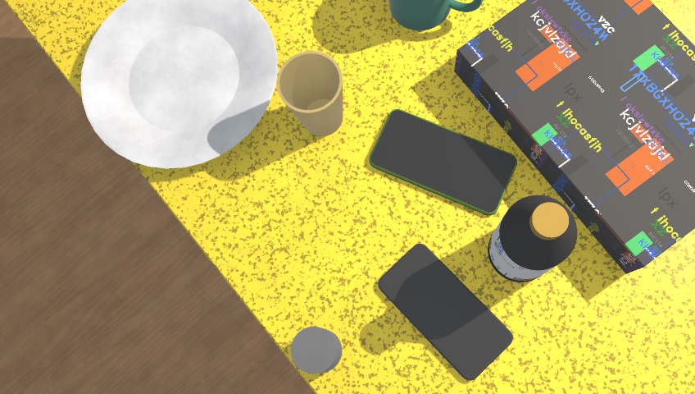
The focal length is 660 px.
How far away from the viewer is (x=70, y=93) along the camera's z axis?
5.800ft

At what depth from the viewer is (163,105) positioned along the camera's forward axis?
79.3 cm

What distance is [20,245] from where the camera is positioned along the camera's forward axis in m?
1.681

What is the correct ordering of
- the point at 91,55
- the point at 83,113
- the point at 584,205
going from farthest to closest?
1. the point at 83,113
2. the point at 91,55
3. the point at 584,205

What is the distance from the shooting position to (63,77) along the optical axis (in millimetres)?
1782

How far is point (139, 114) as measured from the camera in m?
0.793

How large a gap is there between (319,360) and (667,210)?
0.374 meters

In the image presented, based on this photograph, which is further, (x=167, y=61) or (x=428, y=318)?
(x=167, y=61)

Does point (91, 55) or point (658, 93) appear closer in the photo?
point (658, 93)

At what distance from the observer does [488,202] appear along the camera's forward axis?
0.723 meters

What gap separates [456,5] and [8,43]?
151.1 cm

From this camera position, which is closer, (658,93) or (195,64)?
(658,93)

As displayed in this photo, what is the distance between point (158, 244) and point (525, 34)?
46.48 inches

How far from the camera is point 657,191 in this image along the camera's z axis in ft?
2.164

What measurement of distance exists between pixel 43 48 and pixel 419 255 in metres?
0.534

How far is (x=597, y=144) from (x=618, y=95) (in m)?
0.057

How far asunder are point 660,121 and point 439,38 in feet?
0.854

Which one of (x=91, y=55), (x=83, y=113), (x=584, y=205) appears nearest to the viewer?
(x=584, y=205)

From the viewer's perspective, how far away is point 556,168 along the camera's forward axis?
0.681 metres

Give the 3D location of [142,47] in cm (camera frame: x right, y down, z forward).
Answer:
(-25.2, -18.3, 81.3)

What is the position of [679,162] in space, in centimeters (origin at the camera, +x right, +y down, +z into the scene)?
(33.2, -3.4, 66.4)

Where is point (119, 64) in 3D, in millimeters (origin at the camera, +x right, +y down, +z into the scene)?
(-277, -161, 806)

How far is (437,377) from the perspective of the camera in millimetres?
693
